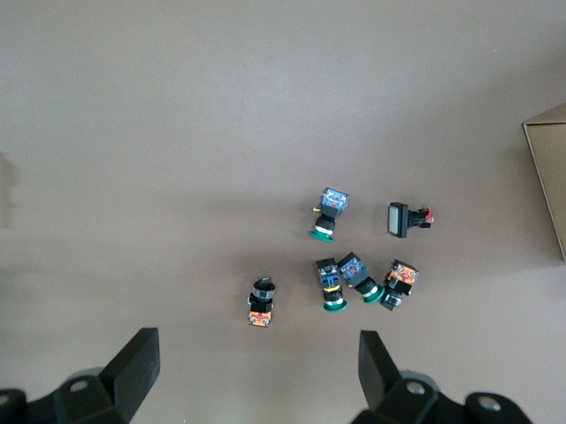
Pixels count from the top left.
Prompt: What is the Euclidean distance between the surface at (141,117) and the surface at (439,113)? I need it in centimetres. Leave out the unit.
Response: 44.5

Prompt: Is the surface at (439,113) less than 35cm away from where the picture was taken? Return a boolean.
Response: false

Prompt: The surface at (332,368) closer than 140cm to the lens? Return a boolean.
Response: true

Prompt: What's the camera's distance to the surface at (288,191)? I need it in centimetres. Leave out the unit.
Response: 53.3

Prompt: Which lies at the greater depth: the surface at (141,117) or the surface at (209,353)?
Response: surface at (209,353)

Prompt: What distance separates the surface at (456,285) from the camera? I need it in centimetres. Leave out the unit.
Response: 56.4

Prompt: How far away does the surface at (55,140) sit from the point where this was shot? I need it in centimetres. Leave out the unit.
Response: 51.7

